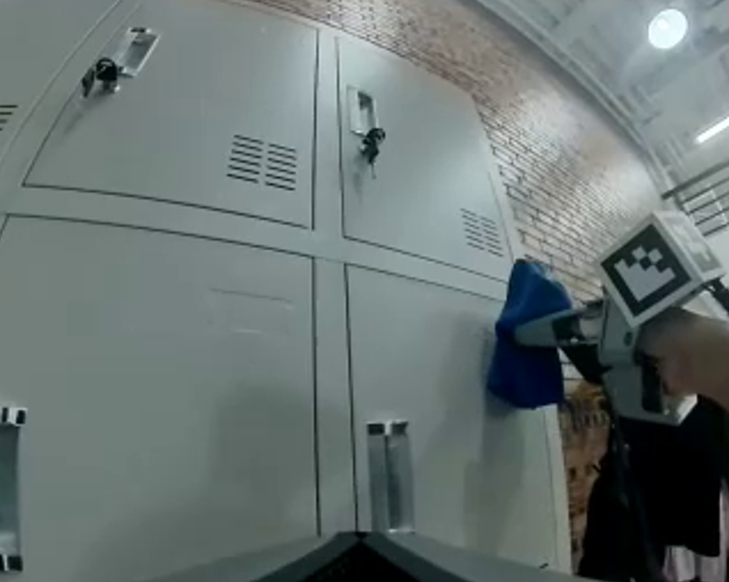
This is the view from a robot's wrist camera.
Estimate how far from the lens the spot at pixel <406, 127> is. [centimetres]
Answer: Estimated at 49.6 cm.
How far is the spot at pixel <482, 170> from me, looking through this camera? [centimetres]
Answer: That's 54.7 cm.
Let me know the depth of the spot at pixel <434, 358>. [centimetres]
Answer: Roughly 33.1 cm from the viewpoint.
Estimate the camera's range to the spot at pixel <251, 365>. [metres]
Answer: Close to 0.248 m.
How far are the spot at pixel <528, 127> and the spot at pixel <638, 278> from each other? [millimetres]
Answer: Around 2667 mm, point to point.
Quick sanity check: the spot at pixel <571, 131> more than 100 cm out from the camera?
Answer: yep
